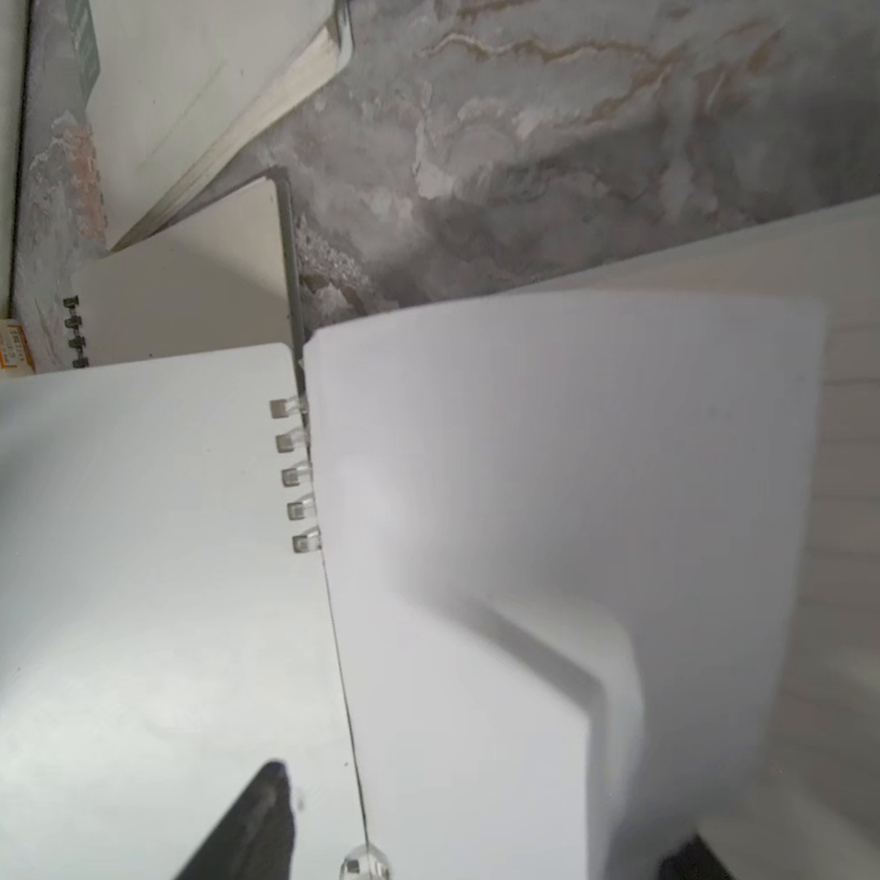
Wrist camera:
Relative to my fingertips, how far to the side is the white page at (106, 602)? Tell me briefly.
From here, 4.1 in left.
If the gripper moves 6 in in the direction it points, is it still short of the white page at (106, 602), or not? (Y/N)
N.
